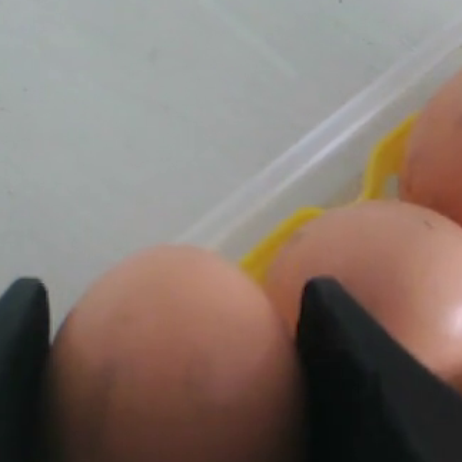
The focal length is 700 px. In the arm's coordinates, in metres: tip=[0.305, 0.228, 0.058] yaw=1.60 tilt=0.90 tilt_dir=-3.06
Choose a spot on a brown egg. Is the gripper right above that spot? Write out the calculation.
Brown egg: pixel (168, 402)
Going straight down, the gripper lands at: (176, 331)
Error right in the image ≈ 0.001 m
Error up in the image ≈ -0.017 m
Image right, in the arm's axes = (cos(yaw), sin(yaw)) = (cos(1.60), sin(1.60)) = (-0.029, 1.000)
Image up, in the arm's axes = (-sin(yaw), cos(yaw)) = (-1.000, -0.029)
Move = error right · image right + error up · image up = 0.001 · (-0.029, 1.000) + (-0.017) · (-1.000, -0.029) = (0.017, 0.001) m
Target = tip + move = (0.305, 0.228) + (0.017, 0.001) = (0.322, 0.229) m
Distance to move = √(0.017² + 0.001²) = 0.017 m
Lined up (within 0.02 m)? 0.017 < 0.02, so yes
